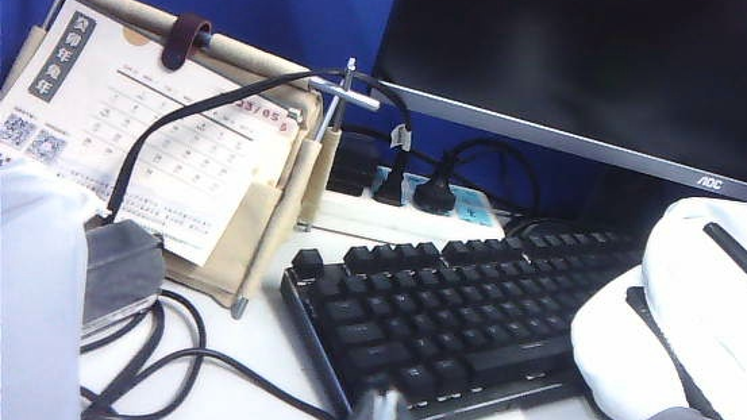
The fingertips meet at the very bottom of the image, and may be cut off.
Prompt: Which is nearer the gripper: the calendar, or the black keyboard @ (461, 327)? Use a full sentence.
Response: In the comparison of the calendar and the black keyboard, the gripper's nearest is the black keyboard.

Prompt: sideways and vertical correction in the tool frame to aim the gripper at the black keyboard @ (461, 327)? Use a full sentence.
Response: To line the gripper up with the black keyboard @ (461, 327) in its own frame, it should move 1.8 cm right and 20.9 cm down.

